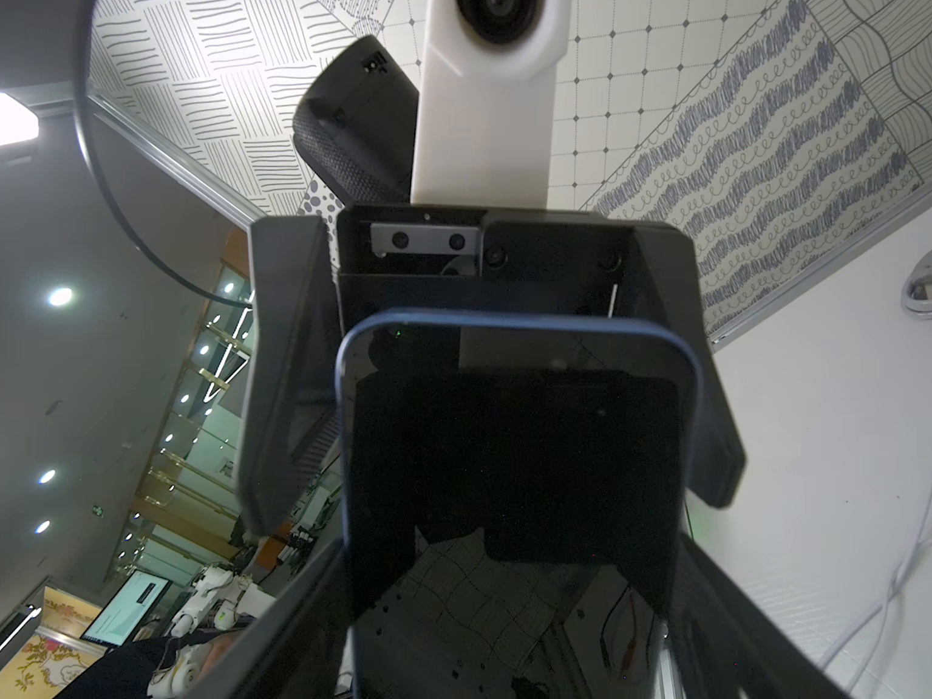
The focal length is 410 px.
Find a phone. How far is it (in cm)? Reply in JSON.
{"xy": [520, 424], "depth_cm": 8.0}
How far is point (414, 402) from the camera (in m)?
0.079
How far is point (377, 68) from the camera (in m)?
0.185
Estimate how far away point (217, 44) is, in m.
0.556
